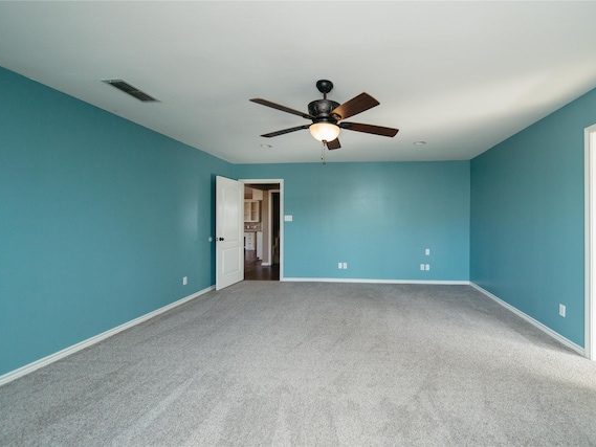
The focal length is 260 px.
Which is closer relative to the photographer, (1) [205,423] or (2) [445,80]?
(1) [205,423]

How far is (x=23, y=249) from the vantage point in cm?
223

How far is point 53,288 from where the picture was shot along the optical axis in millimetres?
2444

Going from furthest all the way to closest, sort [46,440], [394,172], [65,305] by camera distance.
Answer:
[394,172] → [65,305] → [46,440]

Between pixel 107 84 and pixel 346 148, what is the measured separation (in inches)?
121

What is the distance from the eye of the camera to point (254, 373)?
2.17 meters

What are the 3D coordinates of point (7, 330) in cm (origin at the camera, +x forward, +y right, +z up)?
(213, -224, -83)

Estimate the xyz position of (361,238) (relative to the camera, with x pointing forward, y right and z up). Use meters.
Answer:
(5.24, 1.33, -0.30)

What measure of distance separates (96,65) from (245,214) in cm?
691

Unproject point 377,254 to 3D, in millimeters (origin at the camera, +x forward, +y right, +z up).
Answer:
(5188, 1638, -641)

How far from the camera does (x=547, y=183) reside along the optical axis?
276 centimetres

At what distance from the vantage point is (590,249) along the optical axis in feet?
7.28

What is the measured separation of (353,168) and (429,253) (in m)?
2.31

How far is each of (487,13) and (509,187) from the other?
2.99 m

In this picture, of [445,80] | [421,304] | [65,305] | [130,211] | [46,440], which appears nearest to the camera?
[46,440]

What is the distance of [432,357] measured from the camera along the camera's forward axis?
233 centimetres

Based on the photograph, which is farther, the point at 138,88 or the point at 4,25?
the point at 138,88

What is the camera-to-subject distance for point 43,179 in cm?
237

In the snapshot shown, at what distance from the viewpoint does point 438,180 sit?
5014 millimetres

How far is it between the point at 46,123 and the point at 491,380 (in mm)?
4312

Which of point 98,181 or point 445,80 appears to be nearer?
point 445,80

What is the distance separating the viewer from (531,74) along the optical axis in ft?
6.49

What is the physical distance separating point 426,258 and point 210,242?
419 cm
